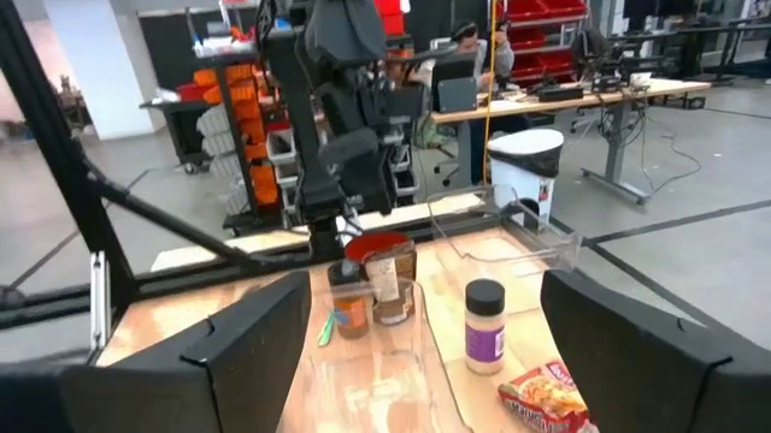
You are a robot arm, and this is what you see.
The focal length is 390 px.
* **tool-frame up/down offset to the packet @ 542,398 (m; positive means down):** 0.246
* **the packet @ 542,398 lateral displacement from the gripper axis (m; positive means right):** 0.143
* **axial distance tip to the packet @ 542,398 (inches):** 7.9
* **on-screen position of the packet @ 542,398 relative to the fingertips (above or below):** below
